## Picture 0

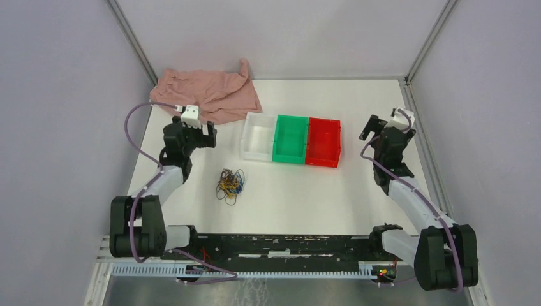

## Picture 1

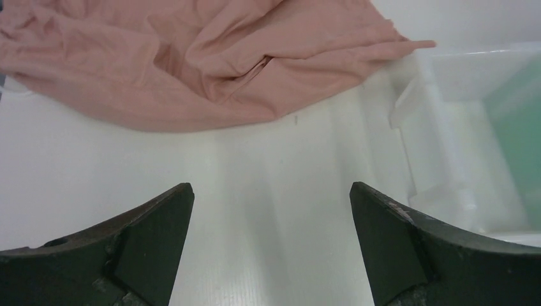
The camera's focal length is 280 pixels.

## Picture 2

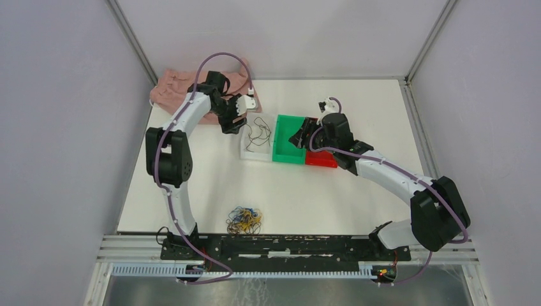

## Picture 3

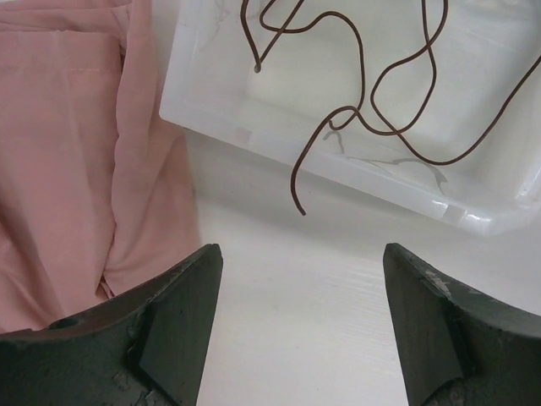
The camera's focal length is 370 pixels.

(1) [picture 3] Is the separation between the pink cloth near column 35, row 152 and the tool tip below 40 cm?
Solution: yes
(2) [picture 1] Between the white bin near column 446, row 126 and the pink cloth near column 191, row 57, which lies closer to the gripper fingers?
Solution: the white bin
